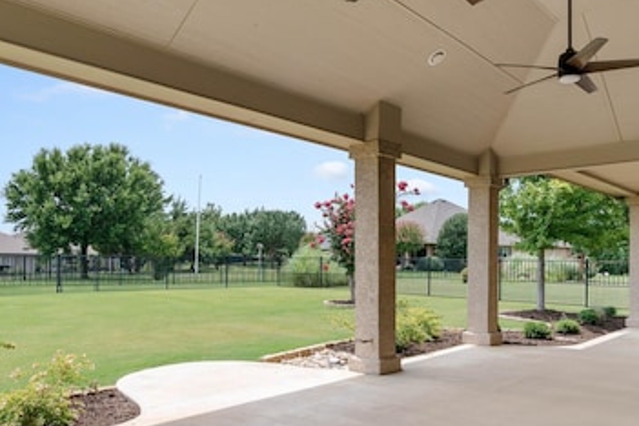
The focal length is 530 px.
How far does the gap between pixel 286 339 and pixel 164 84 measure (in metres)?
5.67

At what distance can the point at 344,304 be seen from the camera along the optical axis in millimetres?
14350

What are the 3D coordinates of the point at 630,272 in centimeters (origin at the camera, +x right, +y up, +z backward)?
(676, -132, -1145)

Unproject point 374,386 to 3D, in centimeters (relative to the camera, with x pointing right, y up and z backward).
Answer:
(60, -192, -567)

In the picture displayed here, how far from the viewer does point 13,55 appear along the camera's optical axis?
3987mm

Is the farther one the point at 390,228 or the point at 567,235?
the point at 567,235

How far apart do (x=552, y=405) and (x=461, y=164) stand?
422cm

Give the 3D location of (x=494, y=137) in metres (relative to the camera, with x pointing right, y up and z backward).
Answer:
(2.70, 1.14, -8.29)

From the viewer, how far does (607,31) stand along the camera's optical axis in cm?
589

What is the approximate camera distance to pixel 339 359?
736 centimetres

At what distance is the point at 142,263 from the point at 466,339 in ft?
56.7

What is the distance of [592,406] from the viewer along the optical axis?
491 cm

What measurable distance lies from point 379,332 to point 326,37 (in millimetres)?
3407

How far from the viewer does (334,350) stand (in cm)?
797

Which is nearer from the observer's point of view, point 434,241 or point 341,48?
point 341,48

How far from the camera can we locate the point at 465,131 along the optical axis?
7.81 metres

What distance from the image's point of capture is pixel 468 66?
6267 millimetres

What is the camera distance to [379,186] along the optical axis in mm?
6444

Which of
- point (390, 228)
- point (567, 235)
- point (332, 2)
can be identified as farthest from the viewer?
point (567, 235)

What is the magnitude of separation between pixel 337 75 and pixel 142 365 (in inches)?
177

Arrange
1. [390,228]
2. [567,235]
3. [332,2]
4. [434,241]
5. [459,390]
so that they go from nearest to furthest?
1. [332,2]
2. [459,390]
3. [390,228]
4. [567,235]
5. [434,241]

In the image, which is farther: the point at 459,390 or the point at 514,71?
the point at 514,71

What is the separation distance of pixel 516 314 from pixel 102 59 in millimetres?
11895
